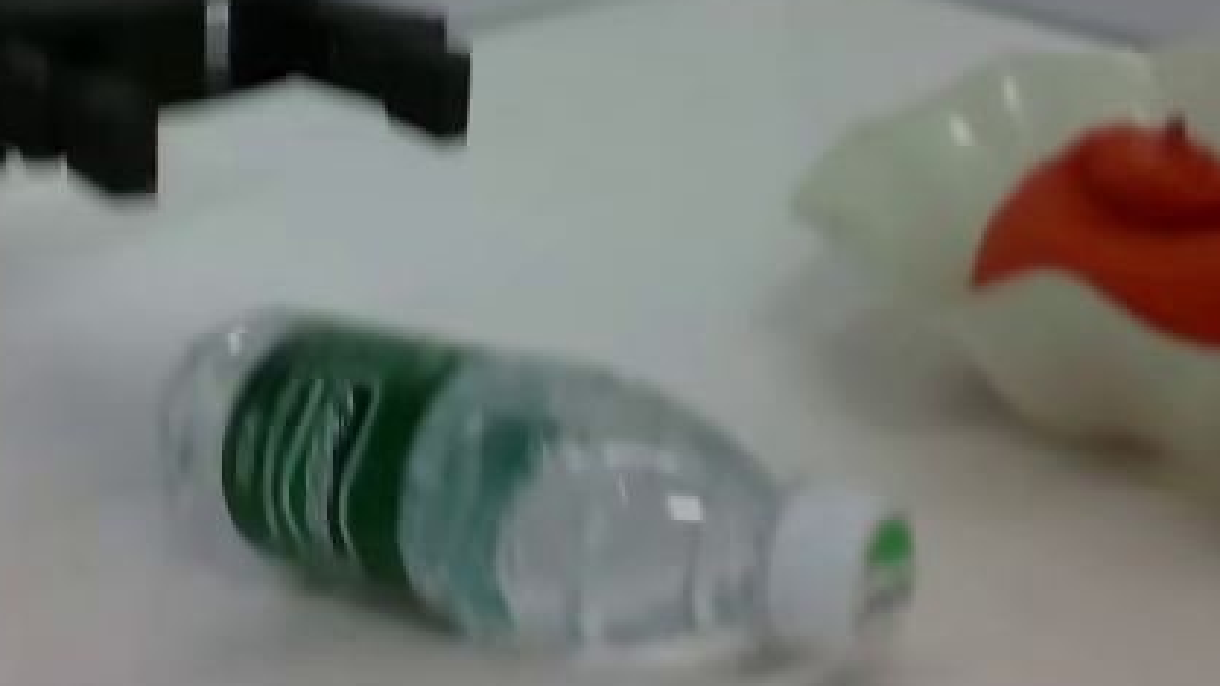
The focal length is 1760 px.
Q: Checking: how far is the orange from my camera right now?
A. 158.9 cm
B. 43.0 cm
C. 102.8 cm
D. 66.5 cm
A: B. 43.0 cm
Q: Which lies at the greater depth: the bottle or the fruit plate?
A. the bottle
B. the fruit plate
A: B. the fruit plate
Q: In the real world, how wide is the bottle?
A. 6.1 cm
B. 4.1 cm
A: A. 6.1 cm
